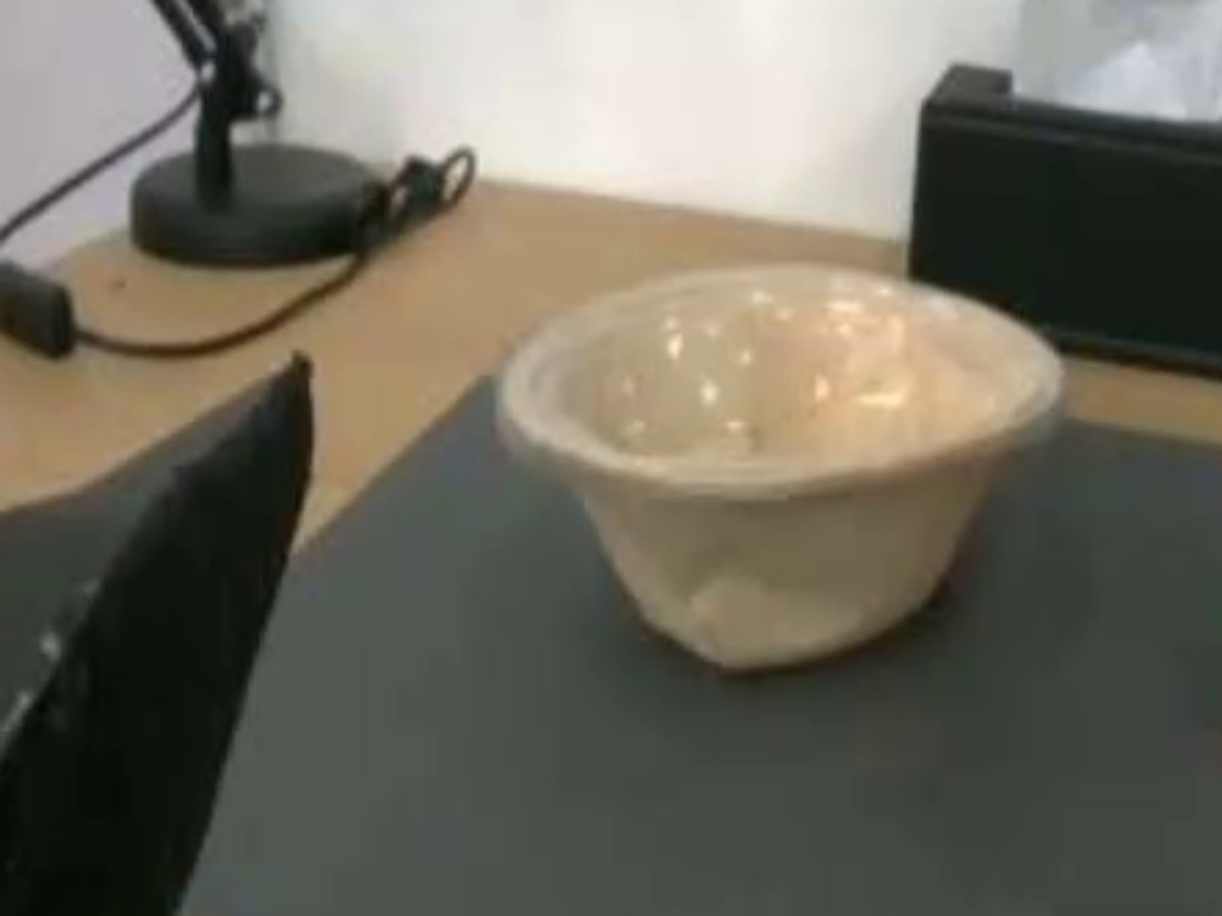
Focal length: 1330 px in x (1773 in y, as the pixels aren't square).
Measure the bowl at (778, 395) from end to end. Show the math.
Actual size: about 13.5 cm
Edge pixels: (684, 276), (932, 590)
Apparent size = sqrt((932 - 684)^2 + (590 - 276)^2) = 400 px
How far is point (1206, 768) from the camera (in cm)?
40.6
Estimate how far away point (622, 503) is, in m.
0.400
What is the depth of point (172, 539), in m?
0.098
